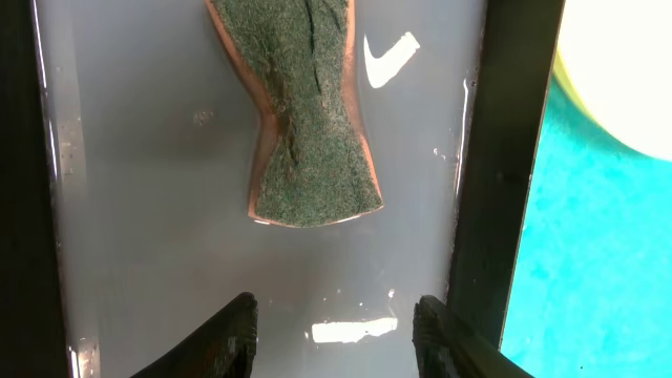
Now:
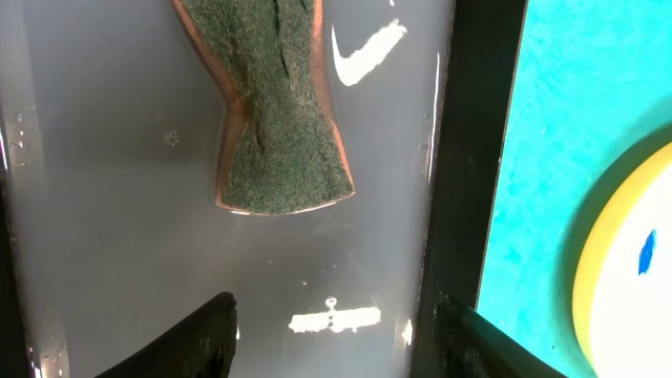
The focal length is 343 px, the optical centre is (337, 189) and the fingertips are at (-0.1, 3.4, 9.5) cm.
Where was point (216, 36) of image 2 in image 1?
[255, 55]
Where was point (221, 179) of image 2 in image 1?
[254, 189]
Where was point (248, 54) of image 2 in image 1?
[284, 72]
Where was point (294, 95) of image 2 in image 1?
[326, 110]
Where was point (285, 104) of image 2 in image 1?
[318, 120]
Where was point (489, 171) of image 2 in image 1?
[519, 188]
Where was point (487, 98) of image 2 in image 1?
[518, 114]
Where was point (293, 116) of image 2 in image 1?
[325, 131]
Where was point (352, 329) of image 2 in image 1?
[369, 336]
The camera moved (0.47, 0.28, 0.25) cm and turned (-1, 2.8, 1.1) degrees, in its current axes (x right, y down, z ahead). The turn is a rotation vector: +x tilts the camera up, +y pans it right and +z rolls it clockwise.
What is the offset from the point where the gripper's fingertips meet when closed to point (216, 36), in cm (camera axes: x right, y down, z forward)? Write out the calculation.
Match in image 1: (255, 55)
Lens distortion: small
Corrected for the turn = (255, 55) rotated by (1, -2.8, -1.1) degrees = (234, 48)
Shift in x = 234 - 216 = 18 px
Pixels from centre = 234 - 337 = -103 px
Depth = (focal length × move right - pixels from centre × move ahead) / shift = (343 × 0.47 - (-103) × 0.25) / 18 = (161.21 - (-25.75)) / 18 = 186.96 / 18 = 10.4 cm
Right of the camera = (x - centre x) × depth / focal length = (216 - 337) × 10.4 / 343 = -3.7 cm
Down from the camera = (y - centre y) × depth / focal length = (36 - 189) × 10.4 / 343 = -4.6 cm
From the fingertips = (right, down, depth) - fingertips = (-3.7, -4.6, 10.4) - (-0.1, 3.4, 9.5) = (-3.6, -8.0, 0.9) cm
Between the fingers? no
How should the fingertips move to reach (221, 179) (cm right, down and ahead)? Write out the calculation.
Match in image 1: (254, 189)
Lens distortion: small
Corrected for the turn = (254, 189) rotated by (1, -2.8, -1.1) degrees = (236, 185)
Shift in x = 236 - 221 = 15 px
Pixels from centre = 236 - 337 = -101 px
Depth = (focal length × move right - pixels from centre × move ahead) / shift = (343 × 0.47 - (-101) × 0.25) / 15 = (161.21 - (-25.25)) / 15 = 186.46 / 15 = 12.4 cm
Right of the camera = (x - centre x) × depth / focal length = (221 - 337) × 12.4 / 343 = -4.2 cm
Down from the camera = (y - centre y) × depth / focal length = (179 - 189) × 12.4 / 343 = -0.4 cm
From the fingertips = (right, down, depth) - fingertips = (-4.2, -0.4, 12.4) - (-0.1, 3.4, 9.5) = (-4.1, -3.8, 2.9) cm
Between the fingers? no
